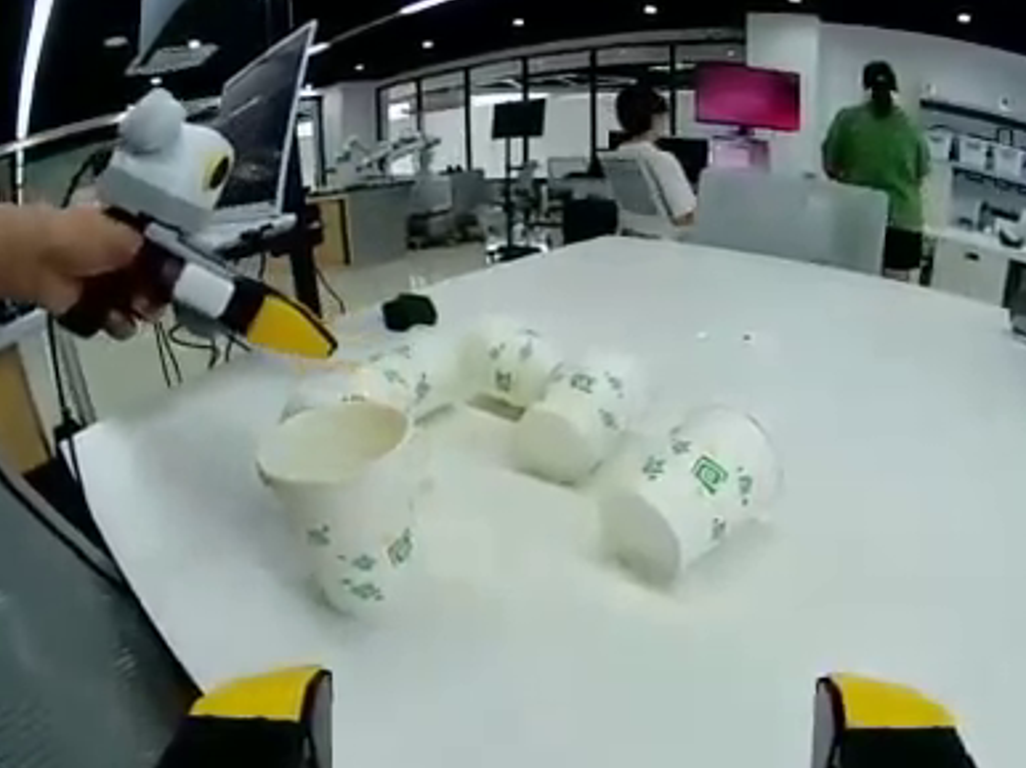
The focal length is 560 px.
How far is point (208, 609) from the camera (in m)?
0.245
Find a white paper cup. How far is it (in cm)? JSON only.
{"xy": [570, 431], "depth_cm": 33.5}
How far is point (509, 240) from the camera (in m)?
4.769
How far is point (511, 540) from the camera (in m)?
0.309
